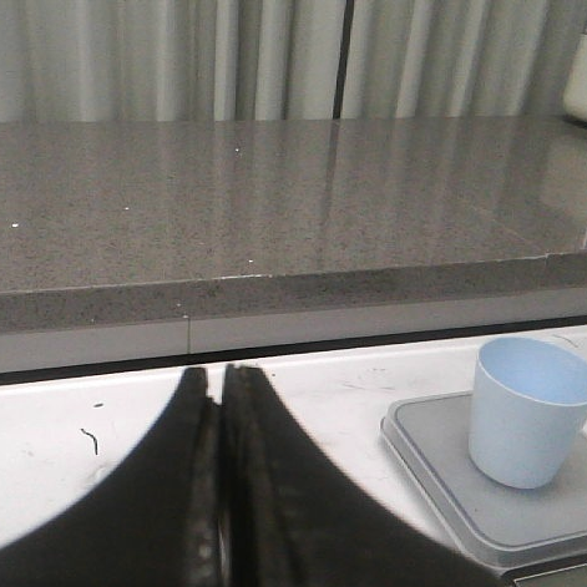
The real-world length of the cup comes to approximately 10 centimetres.
Relative to the camera, the scale sits at a depth of 42 centimetres.
The camera is separated from the cup by 38 centimetres.
